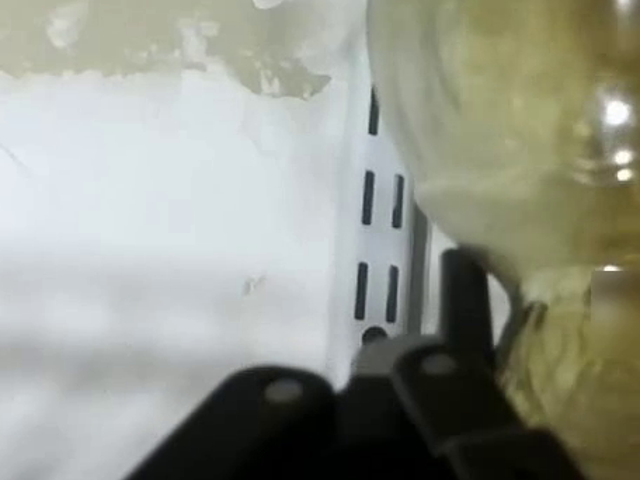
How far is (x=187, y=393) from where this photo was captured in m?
0.34

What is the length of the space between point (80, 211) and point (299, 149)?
0.08 metres

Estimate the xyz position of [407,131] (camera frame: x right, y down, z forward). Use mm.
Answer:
(13, -16, 149)

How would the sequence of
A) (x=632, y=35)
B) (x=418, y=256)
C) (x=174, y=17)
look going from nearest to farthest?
1. (x=632, y=35)
2. (x=418, y=256)
3. (x=174, y=17)

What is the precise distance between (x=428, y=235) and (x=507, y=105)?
0.685 feet

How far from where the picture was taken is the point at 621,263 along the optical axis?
137 mm

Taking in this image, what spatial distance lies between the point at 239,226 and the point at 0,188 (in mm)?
78

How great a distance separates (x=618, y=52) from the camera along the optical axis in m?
0.13

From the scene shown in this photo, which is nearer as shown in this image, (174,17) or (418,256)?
(418,256)

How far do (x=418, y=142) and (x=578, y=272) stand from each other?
0.03 m

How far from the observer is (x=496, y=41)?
0.14 m

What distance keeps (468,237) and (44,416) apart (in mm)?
220

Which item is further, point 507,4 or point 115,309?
point 115,309

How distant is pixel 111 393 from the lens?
13.22 inches

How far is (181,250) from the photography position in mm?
349

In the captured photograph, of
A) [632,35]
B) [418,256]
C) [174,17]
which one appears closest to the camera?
[632,35]

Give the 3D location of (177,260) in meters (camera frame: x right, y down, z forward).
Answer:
(-0.046, 0.006, 0.348)

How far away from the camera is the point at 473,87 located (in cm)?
13.9

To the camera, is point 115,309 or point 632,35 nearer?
point 632,35

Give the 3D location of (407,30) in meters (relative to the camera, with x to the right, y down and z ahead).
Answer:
(0.013, -0.030, 0.145)

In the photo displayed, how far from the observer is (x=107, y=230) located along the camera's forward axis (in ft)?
1.14

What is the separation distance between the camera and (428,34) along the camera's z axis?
142 mm

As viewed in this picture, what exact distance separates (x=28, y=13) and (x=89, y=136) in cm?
4.9
